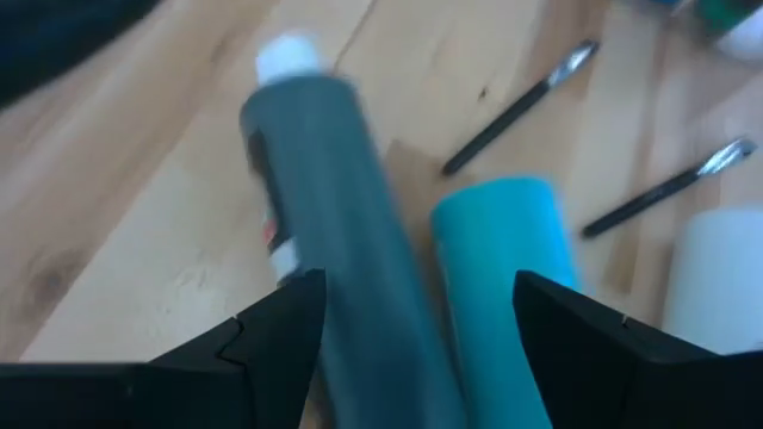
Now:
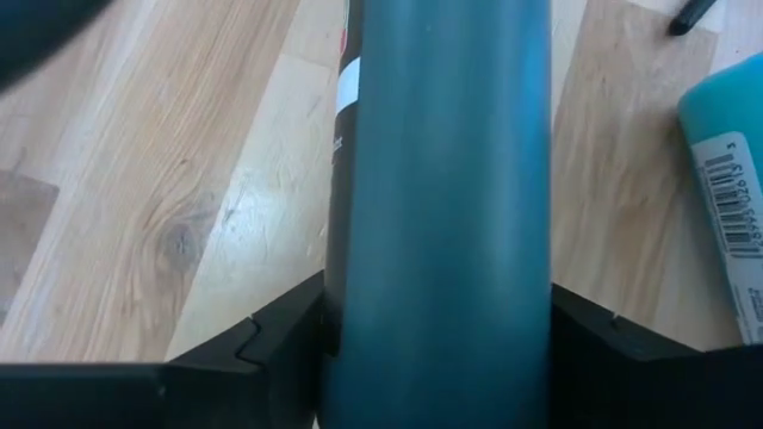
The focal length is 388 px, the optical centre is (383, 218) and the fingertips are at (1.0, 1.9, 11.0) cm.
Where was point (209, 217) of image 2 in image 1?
[79, 267]
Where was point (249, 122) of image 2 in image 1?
[129, 206]
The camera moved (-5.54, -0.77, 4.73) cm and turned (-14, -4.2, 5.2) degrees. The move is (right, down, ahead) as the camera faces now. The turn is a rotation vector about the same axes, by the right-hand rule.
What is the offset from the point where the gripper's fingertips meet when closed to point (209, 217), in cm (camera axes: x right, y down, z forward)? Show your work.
Same point in image 1: (79, 267)
Lens distortion: small
Without the rotation = (79, 267) rotated by (14, 4.2, -5.2) degrees = (126, 196)
Shift in x = 126 − 209 = -83 px
Pixels from centre = 126 − 383 = -257 px
Depth = (focal length × move right − pixels from centre × move ahead) ÷ shift = (388 × (-5.54) − (-257) × 4.73) ÷ (-83) = (-2149.52 − (-1215.61)) ÷ (-83) = -933.91 ÷ (-83) = 11.3 cm
Right of the camera = (x − centre x) × depth ÷ focal length = (209 − 383) × 11.3 ÷ 388 = -5.1 cm
Down from the camera = (y − centre y) × depth ÷ focal length = (217 − 218) × 11.3 ÷ 388 = 0.0 cm
From the fingertips = (right, down, depth) − fingertips = (-5.1, 0.0, 11.3) − (1.0, 1.9, 11.0) = (-6.1, -1.9, 0.3) cm
If I closed now, would that point be between the fingertips? no
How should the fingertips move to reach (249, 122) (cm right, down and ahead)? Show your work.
Same point in image 1: (129, 206)
Lens distortion: small
Without the rotation = (129, 206) rotated by (14, 4.2, -5.2) degrees = (157, 133)
Shift in x = 157 − 249 = -92 px
Pixels from centre = 157 − 383 = -226 px
Depth = (focal length × move right − pixels from centre × move ahead) ÷ shift = (388 × (-5.54) − (-226) × 4.73) ÷ (-92) = (-2149.52 − (-1068.98)) ÷ (-92) = -1080.54 ÷ (-92) = 11.7 cm
Right of the camera = (x − centre x) × depth ÷ focal length = (249 − 383) × 11.7 ÷ 388 = -4.0 cm
Down from the camera = (y − centre y) × depth ÷ focal length = (122 − 218) × 11.7 ÷ 388 = -2.9 cm
From the fingertips = (right, down, depth) − fingertips = (-4.0, -2.9, 11.7) − (1.0, 1.9, 11.0) = (-5.0, -4.8, 0.7) cm
If I closed now, would that point be between the fingertips? no
